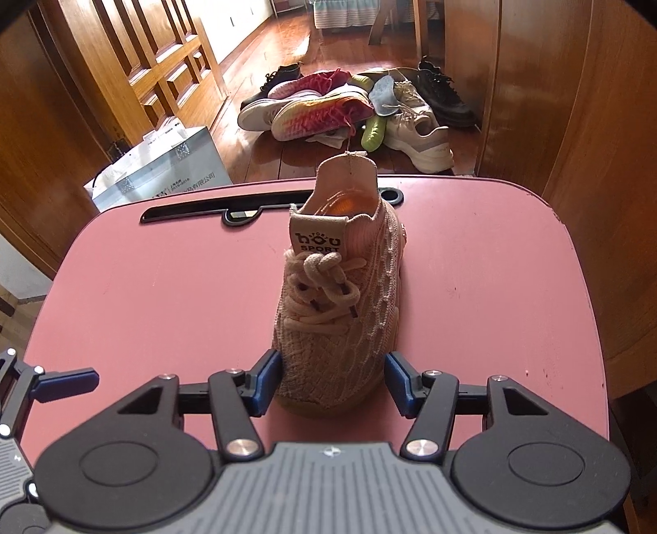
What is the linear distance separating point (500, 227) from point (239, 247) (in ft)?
0.712

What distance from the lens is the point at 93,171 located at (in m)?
0.454

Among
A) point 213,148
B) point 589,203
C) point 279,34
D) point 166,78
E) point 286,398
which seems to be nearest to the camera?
point 286,398

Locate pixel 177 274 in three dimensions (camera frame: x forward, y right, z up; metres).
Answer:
(0.249, -0.138, 0.008)

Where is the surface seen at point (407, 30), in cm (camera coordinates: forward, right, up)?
(131.1, 44.2, 150.0)

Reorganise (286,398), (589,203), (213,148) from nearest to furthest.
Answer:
(286,398)
(589,203)
(213,148)

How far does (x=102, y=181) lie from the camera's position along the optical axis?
41.3 centimetres

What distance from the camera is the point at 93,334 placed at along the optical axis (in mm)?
232

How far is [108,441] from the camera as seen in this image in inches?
1.86

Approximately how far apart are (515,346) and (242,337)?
182 millimetres

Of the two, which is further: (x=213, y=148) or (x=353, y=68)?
(x=353, y=68)

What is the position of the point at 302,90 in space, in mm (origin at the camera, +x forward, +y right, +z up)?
(814, -93, 597)

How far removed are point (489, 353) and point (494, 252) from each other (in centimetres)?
7.9

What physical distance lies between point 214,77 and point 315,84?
1.629 ft

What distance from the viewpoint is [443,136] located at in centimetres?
55.4

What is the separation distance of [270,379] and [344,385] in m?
0.036

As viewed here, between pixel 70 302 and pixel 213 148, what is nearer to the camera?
pixel 70 302

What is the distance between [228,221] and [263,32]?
2.924 m

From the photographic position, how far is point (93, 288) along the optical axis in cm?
26.5

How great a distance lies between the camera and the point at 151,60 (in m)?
0.547

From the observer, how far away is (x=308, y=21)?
2.076m

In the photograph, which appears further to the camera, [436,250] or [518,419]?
[436,250]

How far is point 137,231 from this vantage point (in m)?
0.298
